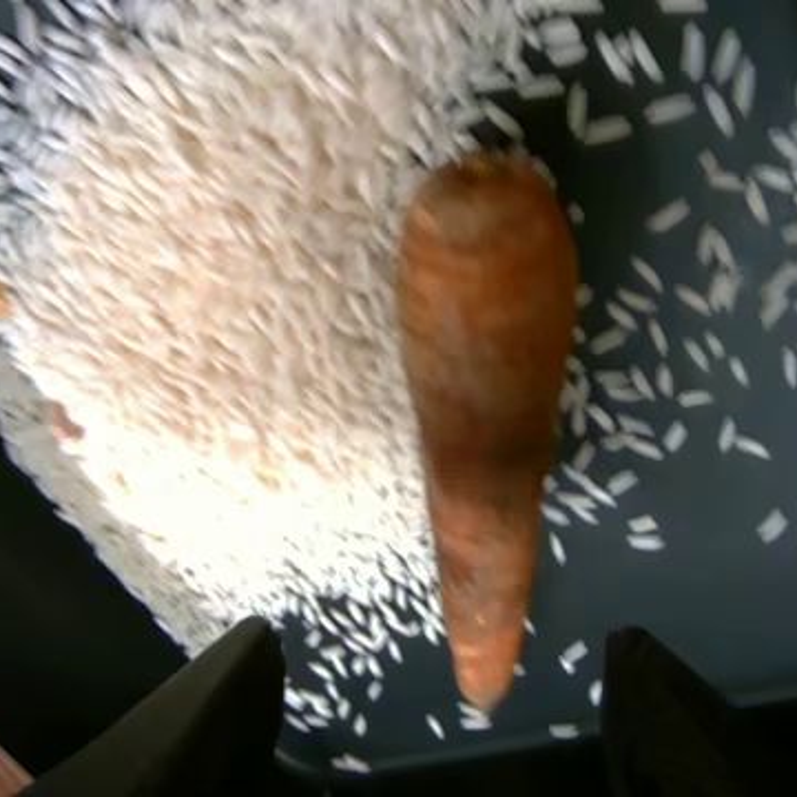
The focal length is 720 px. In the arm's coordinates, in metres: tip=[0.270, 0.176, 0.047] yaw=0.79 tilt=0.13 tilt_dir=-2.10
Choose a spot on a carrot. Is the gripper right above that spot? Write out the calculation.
Carrot: pixel (490, 277)
Spot straight below the gripper: (462, 516)
Gap right in the image ≈ 0.003 m
Gap up in the image ≈ 0.044 m
Image right, in the arm's axes = (cos(yaw), sin(yaw)) = (cos(0.79), sin(0.79)) = (0.704, 0.710)
Image up, in the arm's axes = (-sin(yaw), cos(yaw)) = (-0.710, 0.704)
Move = gap right × image right + gap up × image up = 0.003 × (0.704, 0.710) + 0.044 × (-0.710, 0.704) = (-0.029, 0.033) m
Goal = tip + move = (0.270, 0.176) + (-0.029, 0.033) = (0.241, 0.209) m
Distance to move = √((-0.029)² + 0.033²) = 0.044 m
Lined up (within 0.02 m)? 0.044 ≥ 0.02, so no
